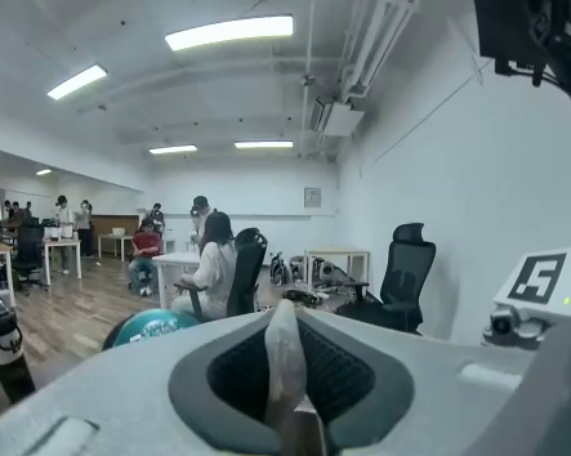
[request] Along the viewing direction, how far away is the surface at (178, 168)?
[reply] 4.9 meters
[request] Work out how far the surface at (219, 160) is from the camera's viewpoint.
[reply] 4.9 meters
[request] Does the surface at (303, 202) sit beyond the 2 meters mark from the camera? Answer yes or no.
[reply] yes
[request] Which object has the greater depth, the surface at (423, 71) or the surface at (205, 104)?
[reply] the surface at (205, 104)
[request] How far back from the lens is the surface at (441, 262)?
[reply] 1.4 meters
